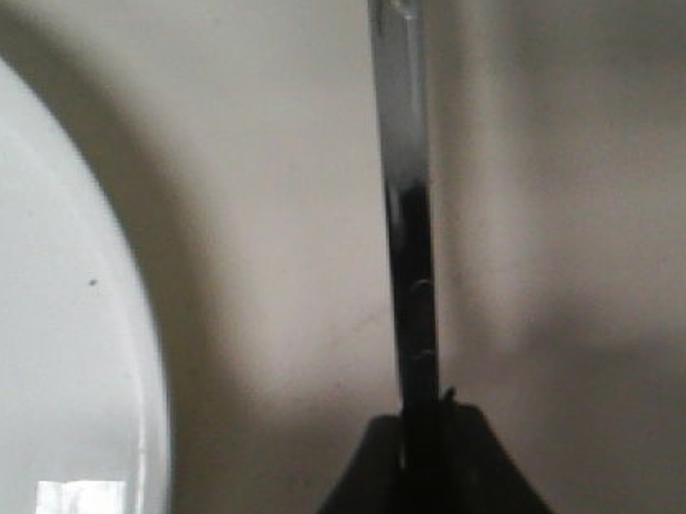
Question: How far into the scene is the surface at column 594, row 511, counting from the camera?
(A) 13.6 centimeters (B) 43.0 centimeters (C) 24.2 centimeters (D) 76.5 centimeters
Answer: (A)

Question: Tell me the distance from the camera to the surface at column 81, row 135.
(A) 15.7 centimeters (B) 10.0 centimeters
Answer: (A)

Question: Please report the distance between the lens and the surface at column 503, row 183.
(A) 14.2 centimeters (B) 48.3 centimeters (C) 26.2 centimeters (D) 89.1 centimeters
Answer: (A)

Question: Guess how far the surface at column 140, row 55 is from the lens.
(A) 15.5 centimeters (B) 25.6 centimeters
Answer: (A)

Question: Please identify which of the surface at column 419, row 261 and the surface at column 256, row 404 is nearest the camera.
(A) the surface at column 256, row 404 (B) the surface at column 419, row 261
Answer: (B)

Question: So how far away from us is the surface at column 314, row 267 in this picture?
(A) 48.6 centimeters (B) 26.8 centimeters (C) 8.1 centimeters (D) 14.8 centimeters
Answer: (D)

